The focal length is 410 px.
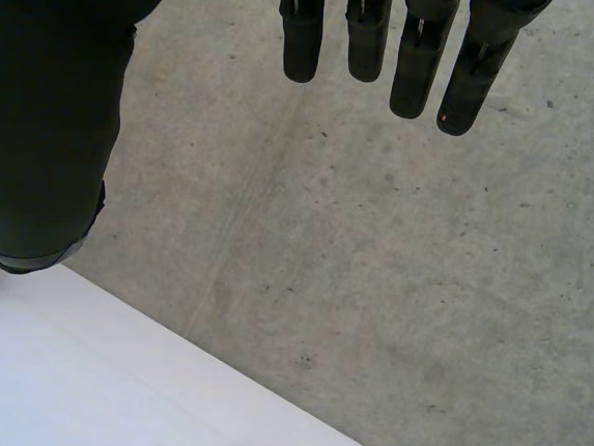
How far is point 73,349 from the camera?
1.770 feet

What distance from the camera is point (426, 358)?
637 mm

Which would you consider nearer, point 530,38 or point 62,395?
point 62,395

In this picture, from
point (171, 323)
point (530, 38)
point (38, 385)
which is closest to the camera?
point (38, 385)

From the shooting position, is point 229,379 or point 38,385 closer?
point 38,385

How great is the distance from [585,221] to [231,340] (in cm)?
57.9

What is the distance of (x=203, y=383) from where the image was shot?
612 millimetres

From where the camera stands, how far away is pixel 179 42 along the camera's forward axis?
0.737 m

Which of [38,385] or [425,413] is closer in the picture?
[38,385]

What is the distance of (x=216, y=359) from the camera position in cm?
70.4

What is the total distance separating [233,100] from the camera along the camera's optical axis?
71.3cm

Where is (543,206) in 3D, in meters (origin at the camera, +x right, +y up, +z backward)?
(0.362, 0.024, -0.603)

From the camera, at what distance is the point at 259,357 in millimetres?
697

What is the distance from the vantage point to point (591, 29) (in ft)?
1.945

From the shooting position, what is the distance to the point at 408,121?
64.7cm

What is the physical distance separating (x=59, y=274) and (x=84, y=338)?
0.216m

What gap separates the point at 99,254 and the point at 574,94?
0.840 m

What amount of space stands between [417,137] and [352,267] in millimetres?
229

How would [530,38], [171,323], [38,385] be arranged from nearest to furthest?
[38,385], [530,38], [171,323]

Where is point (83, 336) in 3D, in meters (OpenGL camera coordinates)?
(-0.306, -0.163, -0.578)

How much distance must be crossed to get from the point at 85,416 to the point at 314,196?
1.429ft

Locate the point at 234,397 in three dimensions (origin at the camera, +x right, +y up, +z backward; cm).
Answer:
(-9.4, -26.3, -61.4)

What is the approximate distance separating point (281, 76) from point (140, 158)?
0.301 metres
